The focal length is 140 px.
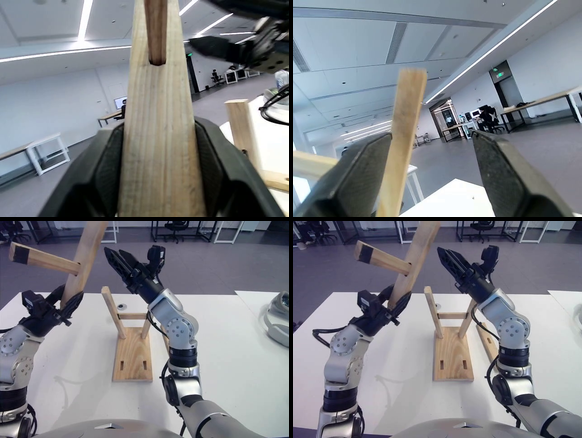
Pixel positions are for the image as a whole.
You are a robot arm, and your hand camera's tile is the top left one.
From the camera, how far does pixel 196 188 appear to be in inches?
2.66

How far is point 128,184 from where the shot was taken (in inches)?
2.72

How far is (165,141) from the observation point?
0.250 ft

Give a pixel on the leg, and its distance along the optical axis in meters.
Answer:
(157, 136), 0.077 meters

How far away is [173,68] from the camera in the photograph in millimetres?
95

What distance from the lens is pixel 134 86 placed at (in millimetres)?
92

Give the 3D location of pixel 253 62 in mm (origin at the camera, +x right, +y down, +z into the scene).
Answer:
(146, -75, 193)

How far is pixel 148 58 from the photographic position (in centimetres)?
10.0

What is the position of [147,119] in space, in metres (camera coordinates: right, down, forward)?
(-0.001, 0.002, 0.081)

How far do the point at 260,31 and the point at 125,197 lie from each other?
243mm

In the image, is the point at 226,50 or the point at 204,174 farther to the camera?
the point at 226,50

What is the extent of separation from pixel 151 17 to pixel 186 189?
89 millimetres

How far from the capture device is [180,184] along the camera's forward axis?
0.07 m

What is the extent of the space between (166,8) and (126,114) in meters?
0.06

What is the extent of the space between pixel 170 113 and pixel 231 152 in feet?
0.12

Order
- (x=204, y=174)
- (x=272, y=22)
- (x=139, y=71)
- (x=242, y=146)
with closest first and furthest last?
(x=204, y=174) → (x=139, y=71) → (x=272, y=22) → (x=242, y=146)

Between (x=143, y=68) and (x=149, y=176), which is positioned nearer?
(x=149, y=176)

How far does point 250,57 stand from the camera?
0.19 metres
